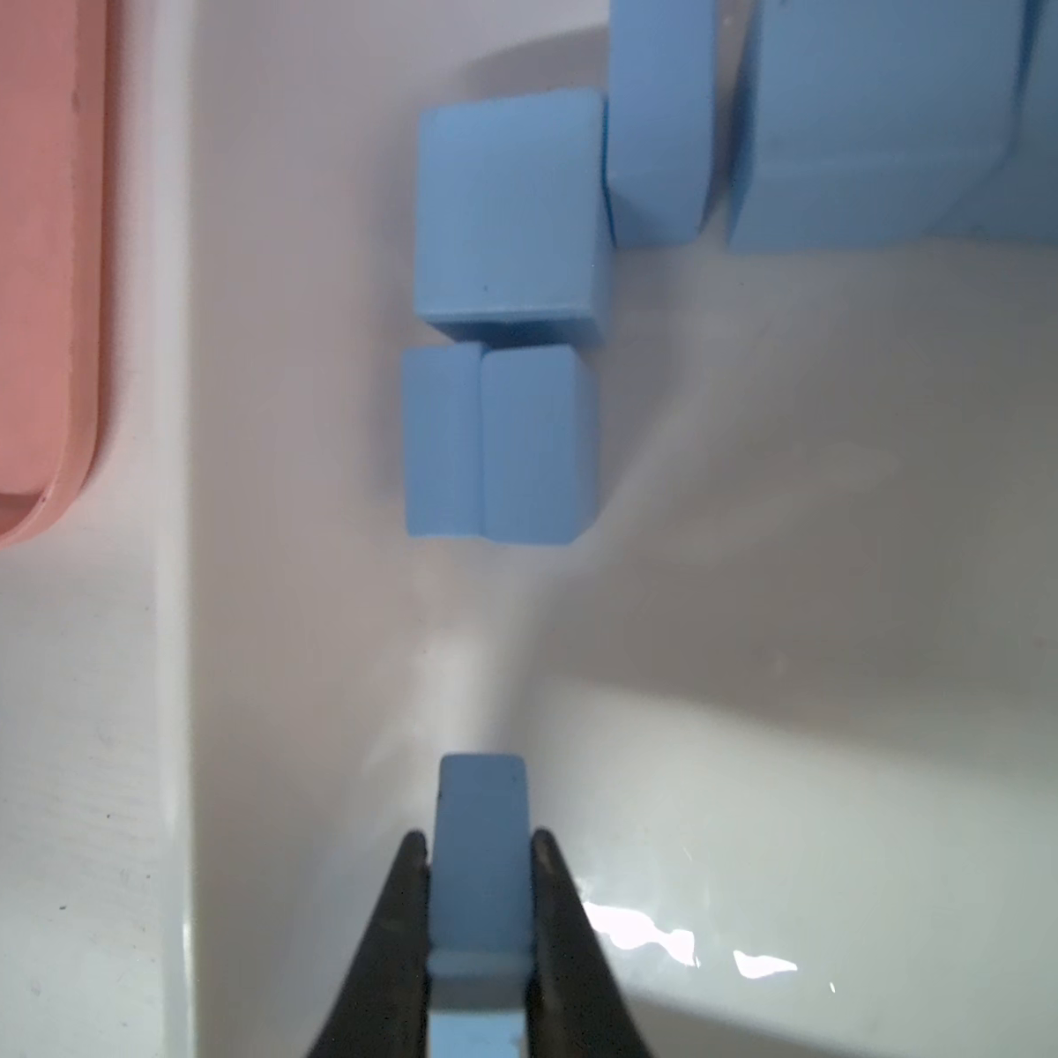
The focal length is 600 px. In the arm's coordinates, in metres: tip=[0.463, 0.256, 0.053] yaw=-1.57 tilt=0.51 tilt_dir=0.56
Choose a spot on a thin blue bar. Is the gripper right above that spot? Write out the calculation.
Thin blue bar: at (482, 798)
Where the gripper would land: (481, 861)
Error right in the image ≈ 0.000 m
Error up in the image ≈ 0.009 m
Image right, in the arm's axes = (cos(yaw), sin(yaw)) = (cos(-1.57), sin(-1.57)) = (0.001, -1.000)
Image up, in the arm's axes = (-sin(yaw), cos(yaw)) = (1.000, 0.001)
Move = error right · image right + error up · image up = 0.000 · (0.001, -1.000) + 0.009 · (1.000, 0.001) = (0.009, 0.000) m
New position = tip + move = (0.463, 0.256) + (0.009, 0.000) = (0.472, 0.256) m
Length of the move = √(0.009² + 0.000²) = 0.009 m
Lined up (within 0.02 m)? 0.009 < 0.02, so yes
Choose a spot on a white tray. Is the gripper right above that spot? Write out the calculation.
White tray: at (826, 594)
Where the gripper would land: (481, 861)
Error right in the image ≈ 0.056 m
Error up in the image ≈ 0.038 m
Image right, in the arm's axes = (cos(yaw), sin(yaw)) = (cos(-1.57), sin(-1.57)) = (0.001, -1.000)
Image up, in the arm's axes = (-sin(yaw), cos(yaw)) = (1.000, 0.001)
Move = error right · image right + error up · image up = 0.056 · (0.001, -1.000) + 0.038 · (1.000, 0.001) = (0.038, -0.056) m
New position = tip + move = (0.463, 0.256) + (0.038, -0.056) = (0.501, 0.200) m
Length of the move = √(0.038² + (-0.056)²) = 0.068 m
Lined up (within 0.02 m)? 0.068 ≥ 0.02, so no
